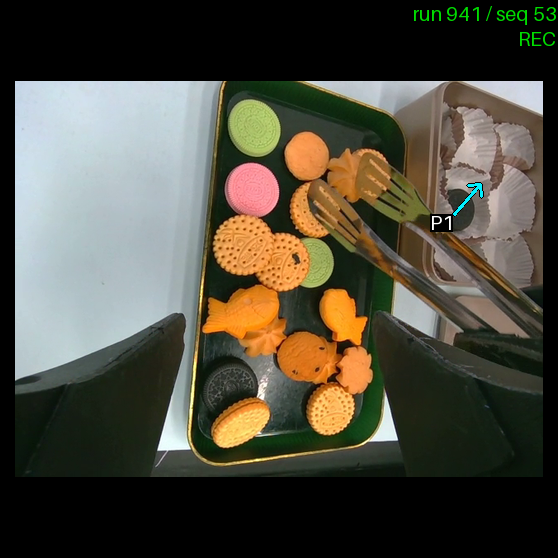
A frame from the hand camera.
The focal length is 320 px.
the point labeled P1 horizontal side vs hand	right
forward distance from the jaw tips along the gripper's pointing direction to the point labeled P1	23.2 cm
